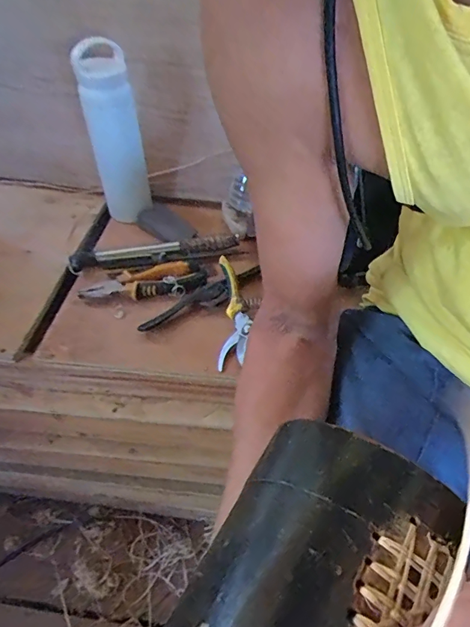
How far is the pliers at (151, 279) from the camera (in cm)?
56.7
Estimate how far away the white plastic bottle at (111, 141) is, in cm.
59.1
